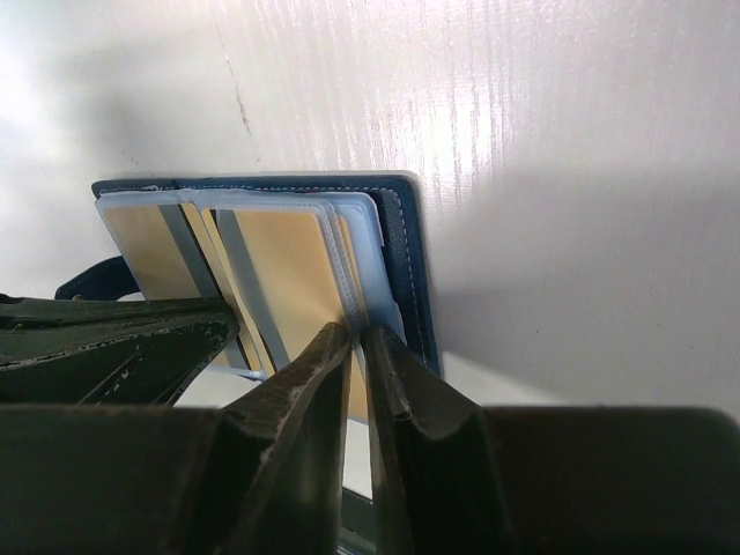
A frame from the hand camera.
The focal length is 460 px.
the spot at pixel <201, 162> depth from viewpoint (cm): 15.8
nearest to cam (the spot at pixel <598, 138>|the spot at pixel <286, 443>): spot at pixel <286, 443>
less depth (the spot at pixel <692, 44> vs the spot at pixel <665, 264>): spot at pixel <692, 44>
the spot at pixel <106, 396> rearward offset from the spot at pixel <404, 377> (cm): 7.1
straight-line distance the spot at pixel <404, 377> to the spot at pixel <201, 162> (cm): 11.1
